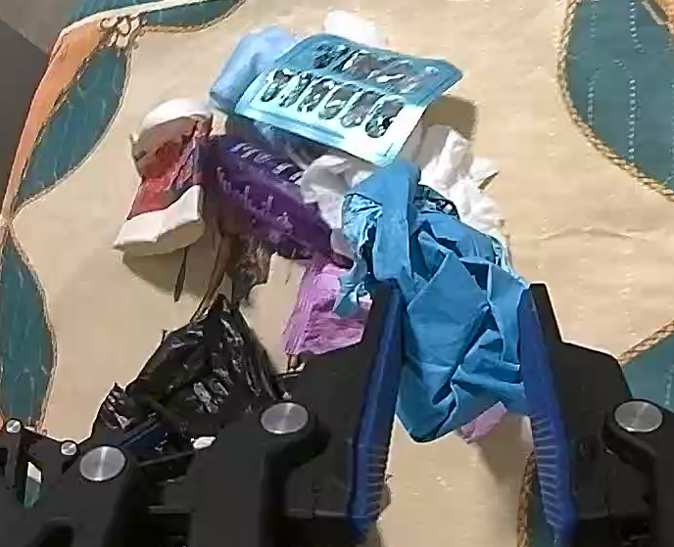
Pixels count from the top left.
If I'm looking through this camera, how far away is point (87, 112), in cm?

I'd estimate 40.1 centimetres.

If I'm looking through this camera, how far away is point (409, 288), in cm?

I'd estimate 12.3 centimetres.

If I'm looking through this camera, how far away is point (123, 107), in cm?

I'd estimate 38.6 centimetres.

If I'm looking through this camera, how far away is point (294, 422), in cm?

I'd estimate 8.5 centimetres.

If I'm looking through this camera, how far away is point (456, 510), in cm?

I'd estimate 23.3 centimetres.

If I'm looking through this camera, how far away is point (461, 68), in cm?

I'd estimate 28.0 centimetres.

